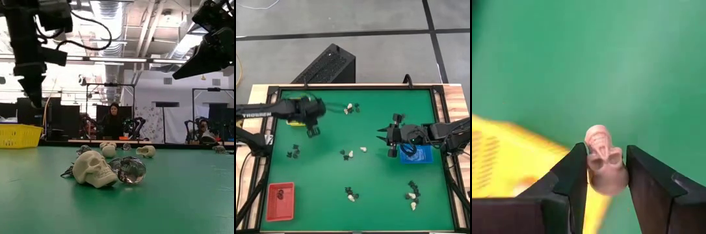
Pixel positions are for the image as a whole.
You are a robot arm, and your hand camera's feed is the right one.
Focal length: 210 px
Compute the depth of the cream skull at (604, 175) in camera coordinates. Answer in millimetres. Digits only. 90
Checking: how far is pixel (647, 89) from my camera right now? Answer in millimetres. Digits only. 187
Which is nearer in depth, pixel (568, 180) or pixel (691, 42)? pixel (568, 180)
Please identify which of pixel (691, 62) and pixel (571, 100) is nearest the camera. pixel (691, 62)
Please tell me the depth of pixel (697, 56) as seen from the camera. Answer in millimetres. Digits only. 177
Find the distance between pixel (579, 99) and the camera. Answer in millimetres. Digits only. 203
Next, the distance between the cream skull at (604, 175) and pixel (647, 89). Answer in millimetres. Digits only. 118
